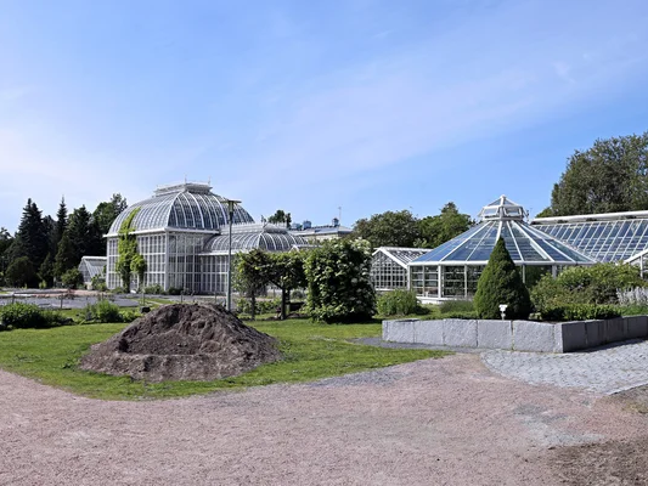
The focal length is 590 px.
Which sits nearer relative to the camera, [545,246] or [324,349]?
[324,349]

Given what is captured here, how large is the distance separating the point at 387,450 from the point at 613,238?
103 ft

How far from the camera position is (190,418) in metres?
7.78

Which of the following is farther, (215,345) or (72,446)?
(215,345)

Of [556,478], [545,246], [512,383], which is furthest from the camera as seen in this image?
[545,246]

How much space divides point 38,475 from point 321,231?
71944 millimetres

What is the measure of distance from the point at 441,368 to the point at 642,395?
3.59m

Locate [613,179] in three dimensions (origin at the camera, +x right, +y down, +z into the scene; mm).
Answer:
(25784, -5684, 53032)

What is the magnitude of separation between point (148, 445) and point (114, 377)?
4871 millimetres

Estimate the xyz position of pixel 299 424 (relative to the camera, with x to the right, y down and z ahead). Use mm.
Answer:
(-306, 2289, 7463)

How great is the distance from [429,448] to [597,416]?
2649mm

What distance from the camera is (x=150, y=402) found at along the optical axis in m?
8.80

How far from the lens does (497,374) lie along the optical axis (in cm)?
1078

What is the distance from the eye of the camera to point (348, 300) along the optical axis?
2194 centimetres

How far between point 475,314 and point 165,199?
43846 millimetres

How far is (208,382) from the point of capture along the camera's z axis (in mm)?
10587

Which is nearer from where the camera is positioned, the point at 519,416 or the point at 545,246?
the point at 519,416

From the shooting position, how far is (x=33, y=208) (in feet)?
239

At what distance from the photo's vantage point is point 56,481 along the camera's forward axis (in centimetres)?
534

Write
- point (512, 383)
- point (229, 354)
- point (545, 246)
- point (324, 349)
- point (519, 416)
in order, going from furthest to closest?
point (545, 246) → point (324, 349) → point (229, 354) → point (512, 383) → point (519, 416)

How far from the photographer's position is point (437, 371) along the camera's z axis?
36.9 feet

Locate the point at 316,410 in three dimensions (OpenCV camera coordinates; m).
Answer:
(-0.10, 2.33, 8.26)

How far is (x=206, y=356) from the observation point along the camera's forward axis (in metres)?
12.0
